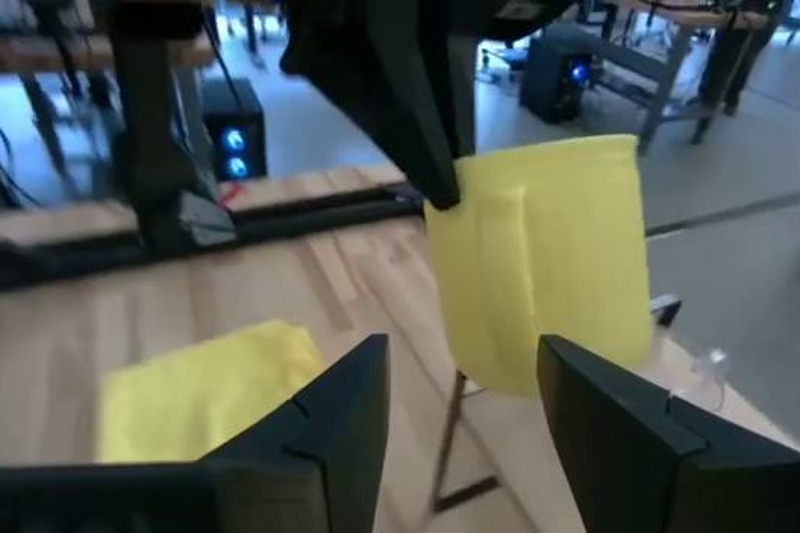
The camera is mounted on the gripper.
Relative to where the hand is now, is the yellow cloth located at (538, 243) left or right?
(A) left
(B) right
(B)
Distance the end effector must still advance to draw level with the yellow cloth located at (538, 243)?
(A) 6 cm
(B) 4 cm
(C) 3 cm
(D) 2 cm
(A)
